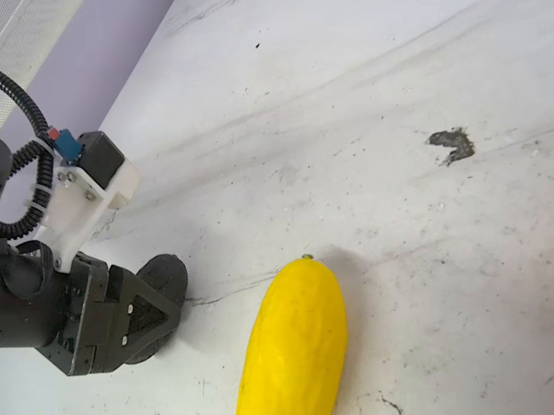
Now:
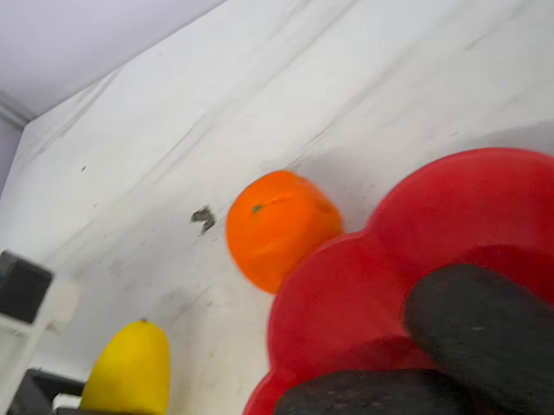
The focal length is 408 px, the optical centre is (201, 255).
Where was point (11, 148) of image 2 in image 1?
[161, 9]
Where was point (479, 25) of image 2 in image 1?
out of view
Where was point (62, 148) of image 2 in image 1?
[229, 18]
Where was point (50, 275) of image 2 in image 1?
moved
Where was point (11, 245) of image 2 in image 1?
[144, 117]
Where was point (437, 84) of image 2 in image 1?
out of view
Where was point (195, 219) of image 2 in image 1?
[435, 141]
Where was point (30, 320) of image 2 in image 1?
moved
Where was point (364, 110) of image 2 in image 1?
out of view
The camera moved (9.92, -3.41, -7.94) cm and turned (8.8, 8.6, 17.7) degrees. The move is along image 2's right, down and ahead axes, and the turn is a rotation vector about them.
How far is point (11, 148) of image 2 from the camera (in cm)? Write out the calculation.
Same point in image 1: (161, 9)
Lens distortion: small, but non-square pixels can throw off triangulation
Depth ≈ 82.5 cm
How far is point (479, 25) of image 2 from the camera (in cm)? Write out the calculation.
Same point in image 1: out of view, so can't triangulate
Depth ≈ 27.2 cm
